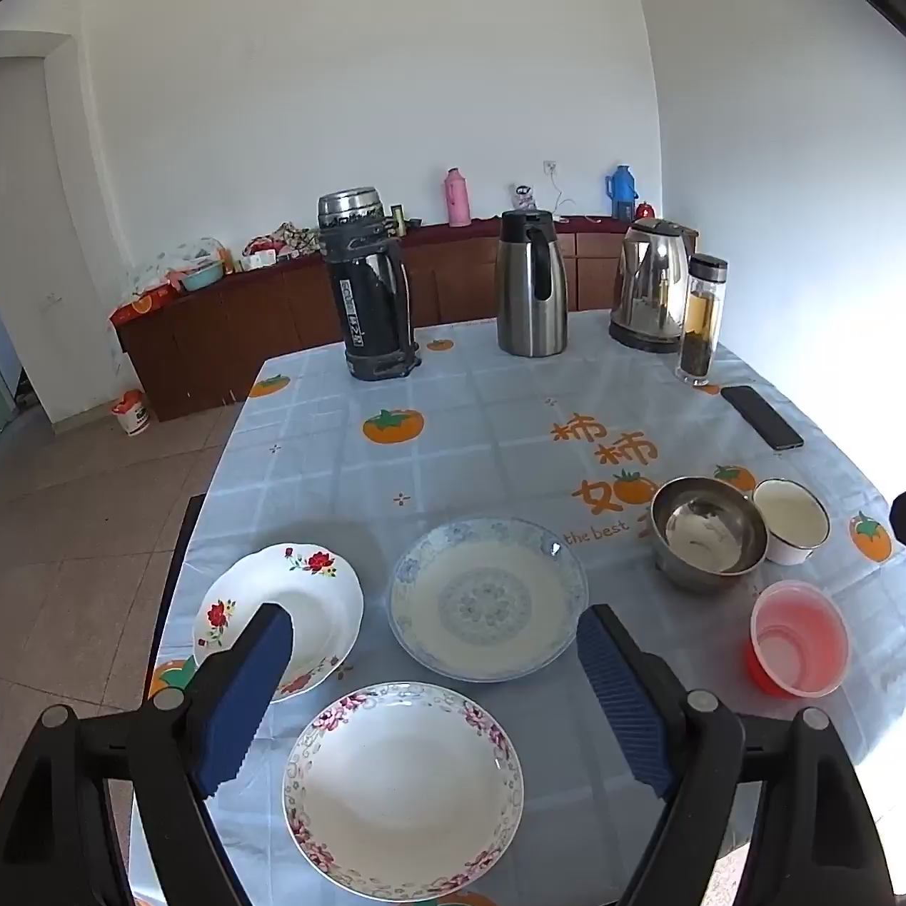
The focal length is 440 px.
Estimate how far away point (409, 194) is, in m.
2.194
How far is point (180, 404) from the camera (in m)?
2.586
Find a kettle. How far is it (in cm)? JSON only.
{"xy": [528, 259], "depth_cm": 62.3}
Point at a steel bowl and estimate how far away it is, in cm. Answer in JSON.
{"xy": [711, 536], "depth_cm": 36.8}
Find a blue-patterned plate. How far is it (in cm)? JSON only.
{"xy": [489, 600], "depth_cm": 39.3}
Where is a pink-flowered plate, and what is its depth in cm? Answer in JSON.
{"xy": [401, 791], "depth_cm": 27.7}
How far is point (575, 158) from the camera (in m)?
2.023
